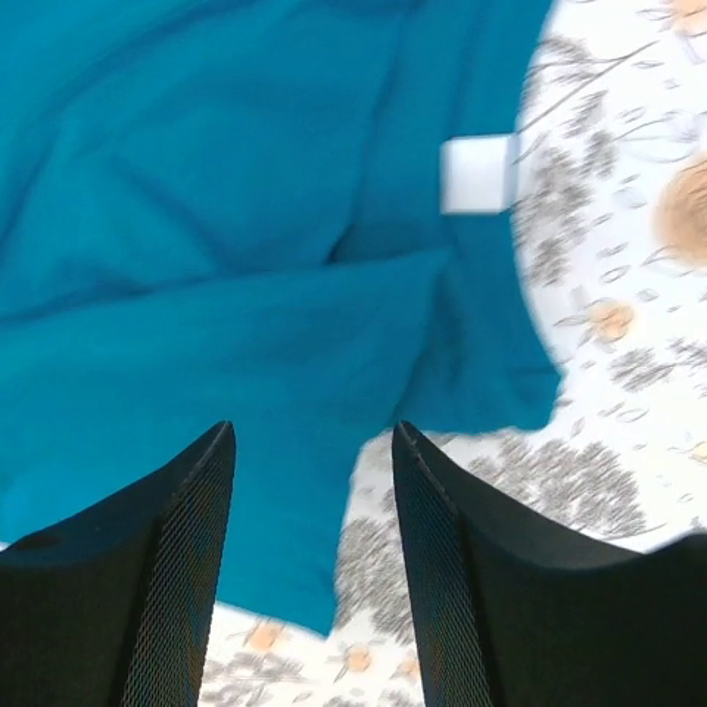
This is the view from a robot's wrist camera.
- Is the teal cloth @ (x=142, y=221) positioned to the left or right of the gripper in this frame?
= left
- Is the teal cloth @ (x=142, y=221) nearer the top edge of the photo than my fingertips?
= yes
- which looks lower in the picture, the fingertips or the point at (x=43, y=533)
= the point at (x=43, y=533)
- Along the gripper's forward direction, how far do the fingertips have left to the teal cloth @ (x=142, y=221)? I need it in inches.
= 4.3
